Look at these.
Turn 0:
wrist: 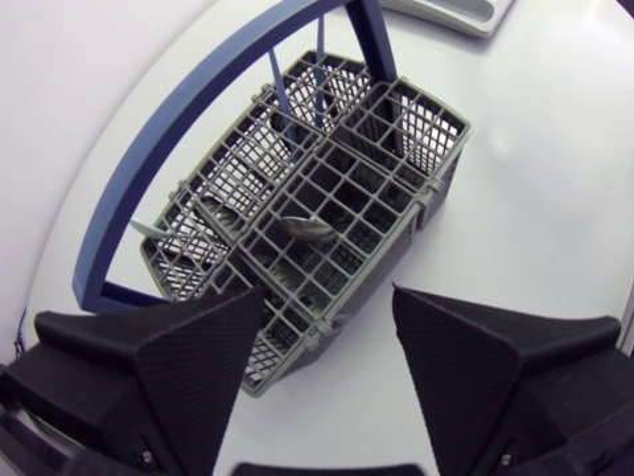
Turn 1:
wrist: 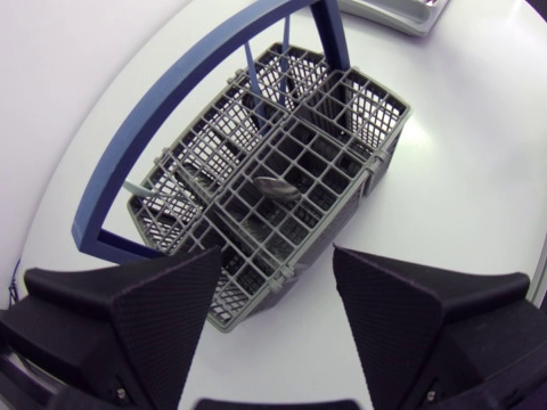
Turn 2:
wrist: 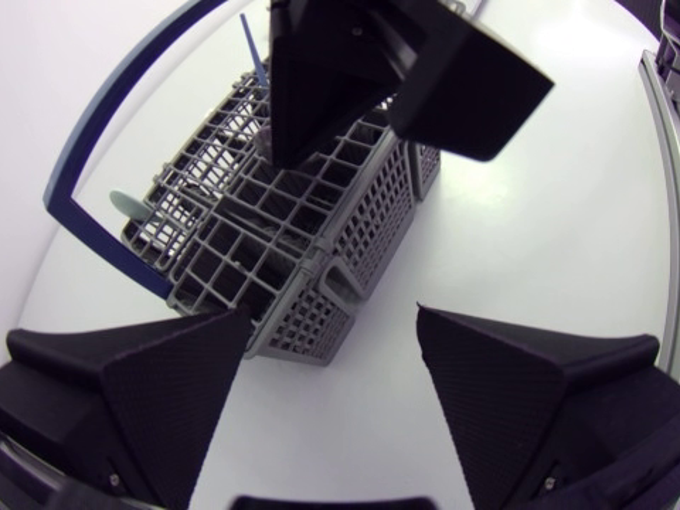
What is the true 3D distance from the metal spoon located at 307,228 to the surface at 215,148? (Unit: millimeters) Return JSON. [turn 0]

{"estimate_mm": 104}

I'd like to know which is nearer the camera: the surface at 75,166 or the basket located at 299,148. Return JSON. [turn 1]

{"estimate": "basket located at 299,148"}

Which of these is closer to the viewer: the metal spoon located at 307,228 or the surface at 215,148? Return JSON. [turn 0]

{"estimate": "metal spoon located at 307,228"}

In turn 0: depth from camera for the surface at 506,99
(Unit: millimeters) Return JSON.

{"estimate_mm": 274}

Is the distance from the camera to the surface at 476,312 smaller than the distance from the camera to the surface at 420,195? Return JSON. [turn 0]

{"estimate": true}

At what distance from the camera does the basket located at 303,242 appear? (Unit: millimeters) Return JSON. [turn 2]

{"estimate_mm": 156}

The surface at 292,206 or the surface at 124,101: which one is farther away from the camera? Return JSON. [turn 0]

{"estimate": "surface at 124,101"}

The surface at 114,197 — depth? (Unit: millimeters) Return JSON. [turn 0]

{"estimate_mm": 94}

